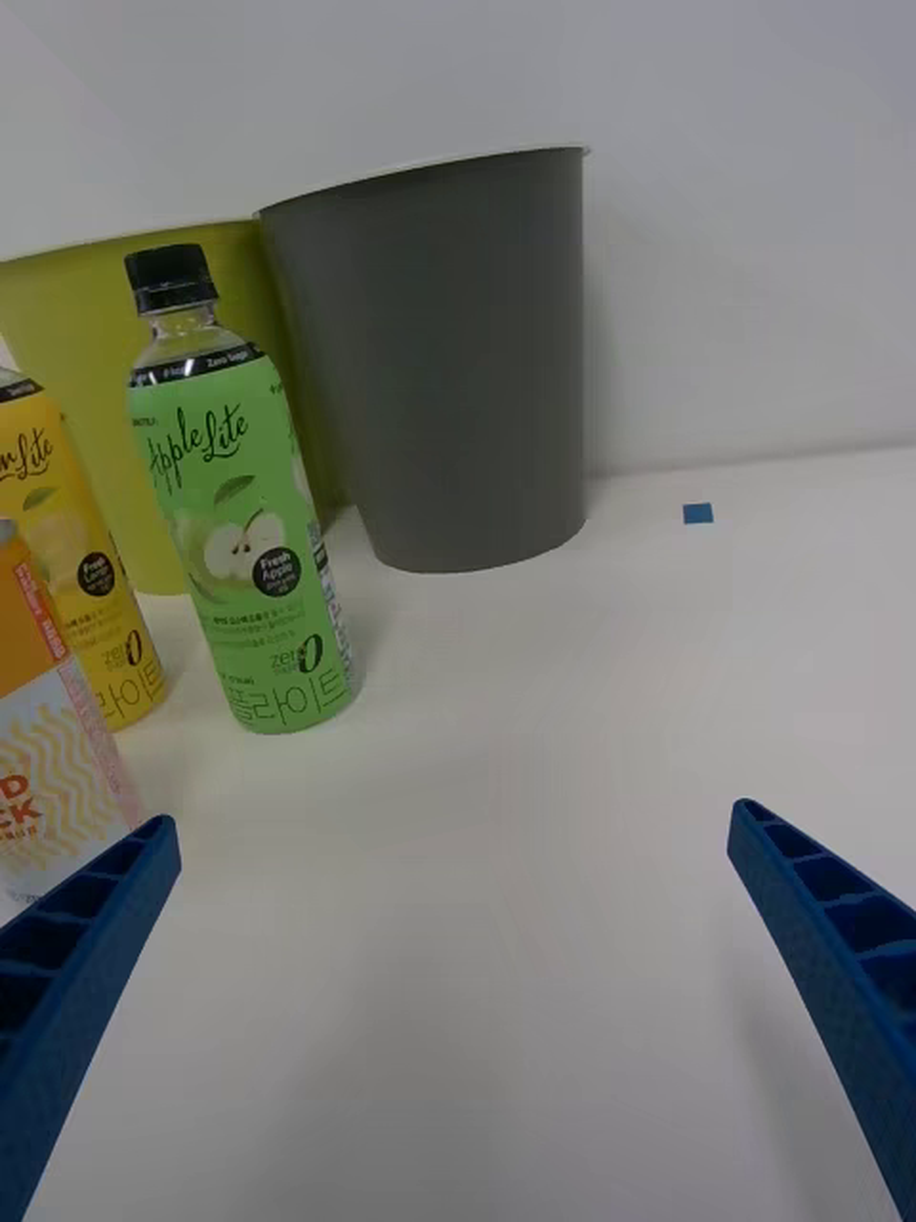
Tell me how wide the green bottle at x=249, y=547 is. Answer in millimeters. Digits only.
60
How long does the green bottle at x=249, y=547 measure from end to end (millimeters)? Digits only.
204
